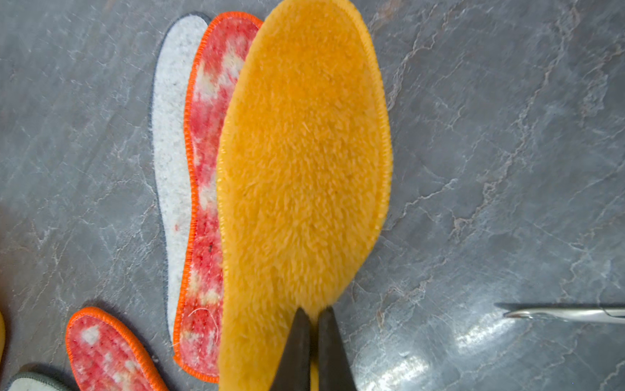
1. Which is farther out, point <142, 274> or point <536, 39>?
Point <142, 274>, by depth.
2. I'd like to know the distance between point <104, 314> and point <541, 200>. Use centimeters. Round it.
It comes to 32cm.
3. Which is nearer in depth, point <418, 207> or point <104, 314>?
Should be point <418, 207>.
4. distance from point <418, 207> to point <536, 39> (centimeters)? Round it.
About 10cm, straight-line.
5. Which is closest to the camera between point <163, 124> and point <441, 104>?
Point <441, 104> is closer.
6. How far does the camera sit from point <541, 200> (centimeters)? Round it.
It's about 12cm away.
